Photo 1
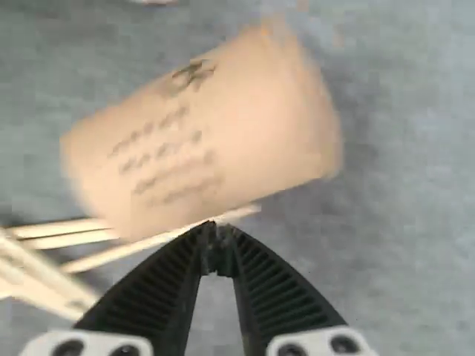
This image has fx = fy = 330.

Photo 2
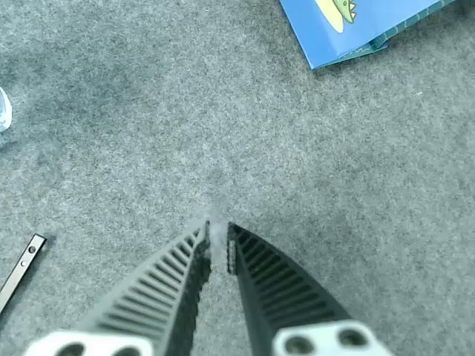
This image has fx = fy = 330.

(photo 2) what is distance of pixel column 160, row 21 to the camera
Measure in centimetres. 24.1cm
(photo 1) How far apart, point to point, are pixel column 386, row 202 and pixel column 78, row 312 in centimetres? 18.2cm
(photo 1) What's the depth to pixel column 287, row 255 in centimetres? 19.6cm
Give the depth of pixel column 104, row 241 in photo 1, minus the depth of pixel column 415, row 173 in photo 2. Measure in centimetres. -9.1cm
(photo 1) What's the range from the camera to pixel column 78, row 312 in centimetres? 16.3cm
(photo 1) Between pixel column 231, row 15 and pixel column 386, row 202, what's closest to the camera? pixel column 231, row 15
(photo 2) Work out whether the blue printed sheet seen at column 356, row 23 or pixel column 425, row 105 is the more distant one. pixel column 425, row 105
